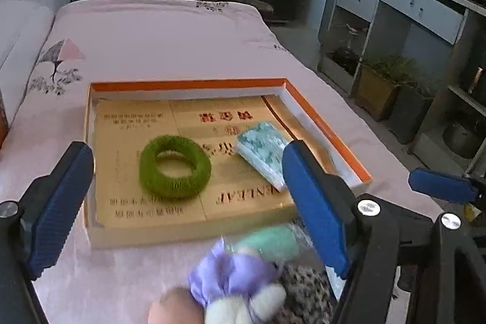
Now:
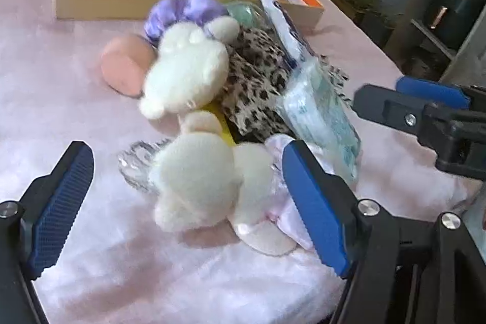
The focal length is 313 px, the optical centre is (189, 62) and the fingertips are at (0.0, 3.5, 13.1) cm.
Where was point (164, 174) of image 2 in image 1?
out of view
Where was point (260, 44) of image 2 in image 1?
[306, 297]
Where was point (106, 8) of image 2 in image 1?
[144, 239]
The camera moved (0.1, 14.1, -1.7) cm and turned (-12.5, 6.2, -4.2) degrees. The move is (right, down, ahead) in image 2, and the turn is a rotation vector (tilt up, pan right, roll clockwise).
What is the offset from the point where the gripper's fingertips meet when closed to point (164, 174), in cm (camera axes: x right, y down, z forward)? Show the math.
Match in image 1: out of view, so can't triangulate
Depth by eye: about 12.8 cm
Right of the camera: about -1.1 cm
Down from the camera: about 4.8 cm
From the fingertips = (right, down, depth) - fingertips = (-1.1, 4.8, 12.8) - (0.0, 3.5, 13.1) = (-1.1, 1.3, -0.3) cm
Between the fingers? maybe
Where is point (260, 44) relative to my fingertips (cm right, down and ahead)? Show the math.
Match in image 1: (306, 297)
Lens distortion: too large to triangulate
Depth by eye: about 21.9 cm
Right of the camera = (x - centre x) * depth / focal length = (260 - 189) * 21.9 / 313 = 5.0 cm
Down from the camera = (y - centre y) * depth / focal length = (44 - 62) * 21.9 / 313 = -1.3 cm
From the fingertips = (right, down, depth) - fingertips = (5.0, -1.3, 21.9) - (0.0, 3.5, 13.1) = (5.0, -4.8, 8.8) cm
Between the fingers? no
